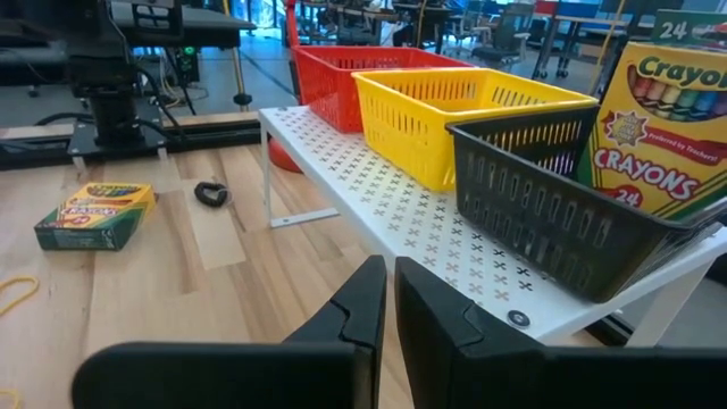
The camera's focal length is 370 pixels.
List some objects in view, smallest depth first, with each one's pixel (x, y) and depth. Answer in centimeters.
1. black plastic basket: [515, 183], 16.8 cm
2. green and yellow crayon box: [658, 142], 20.3 cm
3. white metal shelf: [395, 215], 21.5 cm
4. yellow plastic basket: [406, 114], 23.3 cm
5. red plastic basket: [326, 83], 31.7 cm
6. green and yellow crayon box: [100, 216], 37.6 cm
7. black office chair: [510, 35], 424.1 cm

